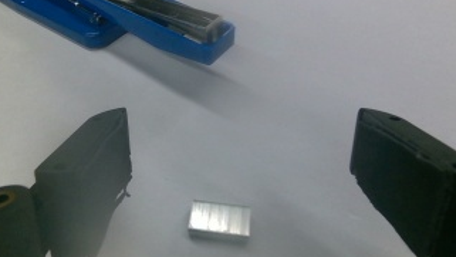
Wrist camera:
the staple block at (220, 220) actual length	1.0 inches
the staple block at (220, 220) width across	0.5 inches
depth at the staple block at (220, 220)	4.8 inches
